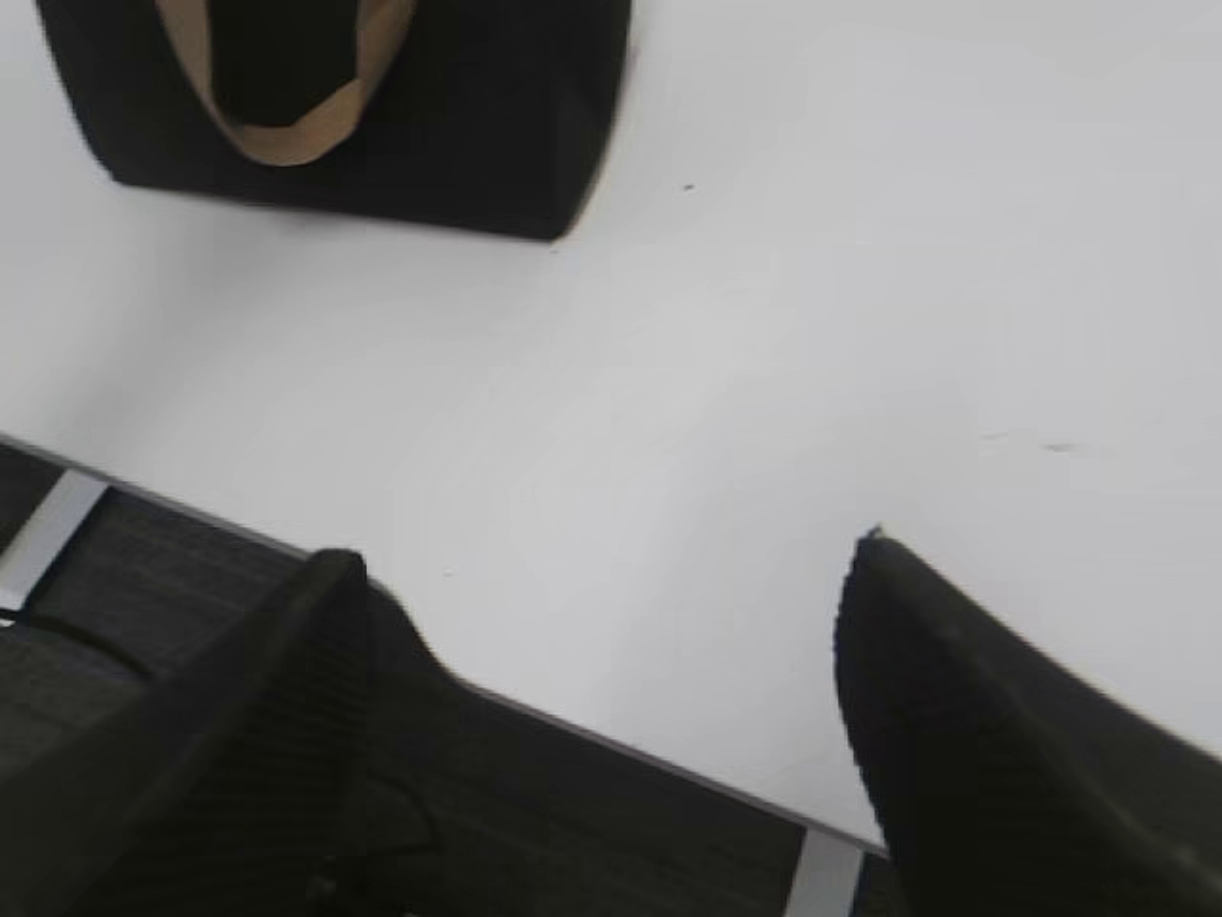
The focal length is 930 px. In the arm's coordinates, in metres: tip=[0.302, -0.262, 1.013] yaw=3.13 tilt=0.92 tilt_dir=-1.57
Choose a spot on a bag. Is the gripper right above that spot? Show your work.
Bag: at (287, 75)
Where the gripper would land: (603, 824)
Gap right in the image ~ -0.136 m
Gap up in the image ~ 0.298 m
Image right, in the arm's axes = (cos(yaw), sin(yaw)) = (cos(3.13), sin(3.13)) = (-1.000, 0.012)
Image up, in the arm's axes = (-sin(yaw), cos(yaw)) = (-0.012, -1.000)
Move = gap right * image right + gap up * image up = -0.136 * (-1.000, 0.012) + 0.298 * (-0.012, -1.000) = (0.132, -0.300) m
Target = tip + move = (0.302, -0.262) + (0.132, -0.300) = (0.434, -0.562) m
Length of the move = sqrt(0.132**2 + (-0.300)**2) = 0.328 m
Lined up (within 0.02 m)? 0.328 >= 0.02, so no
